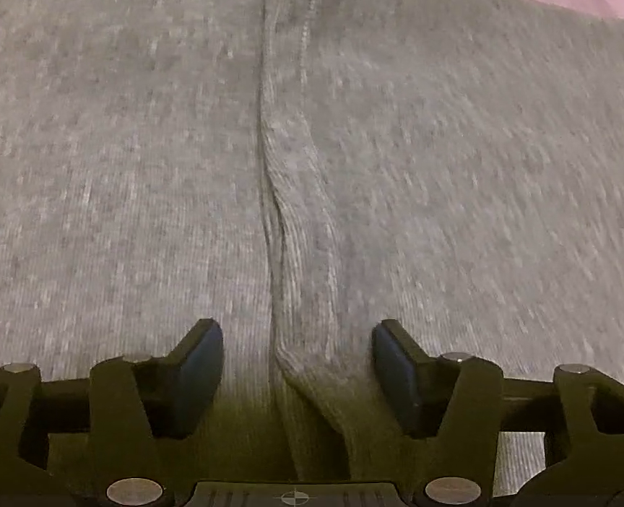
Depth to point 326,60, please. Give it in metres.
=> 0.192
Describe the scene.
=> A grey knit fabric with a seam running down its middle fills most of the view. Two dark gripper fingers reach in from the bottom, one on each side of the seam. A bit of pink shows in the top right corner.
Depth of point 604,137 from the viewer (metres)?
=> 0.220
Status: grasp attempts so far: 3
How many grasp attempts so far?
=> There have been 3 grasp attempts so far.
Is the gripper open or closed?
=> The gripper is open, with a gap between its two fingers.
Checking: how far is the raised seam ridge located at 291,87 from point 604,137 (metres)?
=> 0.147
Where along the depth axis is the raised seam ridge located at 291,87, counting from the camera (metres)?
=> 0.182
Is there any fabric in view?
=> Yes, grey fabric fills most of the view.
